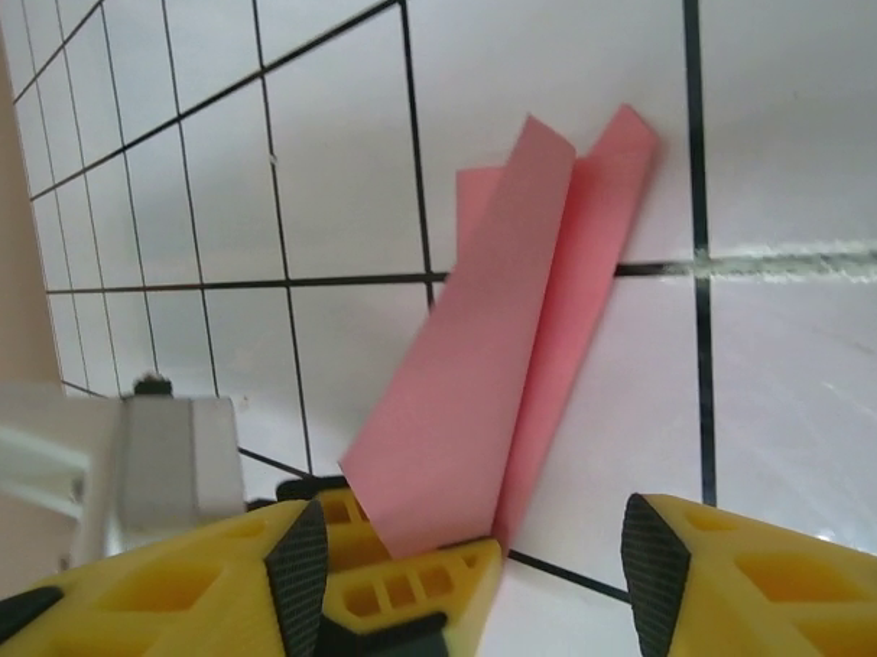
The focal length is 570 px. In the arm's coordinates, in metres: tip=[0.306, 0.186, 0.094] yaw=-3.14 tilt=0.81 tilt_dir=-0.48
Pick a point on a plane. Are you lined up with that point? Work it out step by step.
Plane: pixel (491, 354)
Going straight down, the gripper lands at: (683, 412)
Gap right in the image ~ -0.048 m
Gap up in the image ~ 0.013 m
Image right, in the arm's axes = (cos(yaw), sin(yaw)) = (cos(-3.14), sin(-3.14)) = (-1.000, -0.002)
Image up, in the arm's axes = (-sin(yaw), cos(yaw)) = (0.002, -1.000)
Move = gap right * image right + gap up * image up = -0.048 * (-1.000, -0.002) + 0.013 * (0.002, -1.000) = (0.048, -0.013) m
New position = tip + move = (0.306, 0.186) + (0.048, -0.013) = (0.354, 0.173) m
Distance to move = sqrt(0.048**2 + (-0.013)**2) = 0.050 m
Lined up (within 0.02 m)? 0.050 >= 0.02, so no
